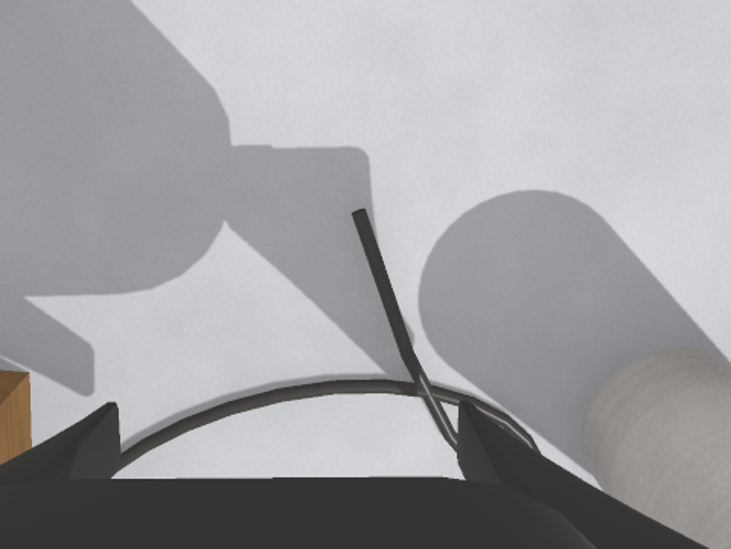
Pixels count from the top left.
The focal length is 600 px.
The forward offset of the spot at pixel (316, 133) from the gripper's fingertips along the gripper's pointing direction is 0.7cm.
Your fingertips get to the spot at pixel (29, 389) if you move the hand 7.0cm to the left, 0.6cm up and 1.5cm forward.
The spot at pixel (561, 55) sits 11.1cm from the gripper's fingertips.
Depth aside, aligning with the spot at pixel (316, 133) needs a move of 0.7cm to the right and 7.2cm up.
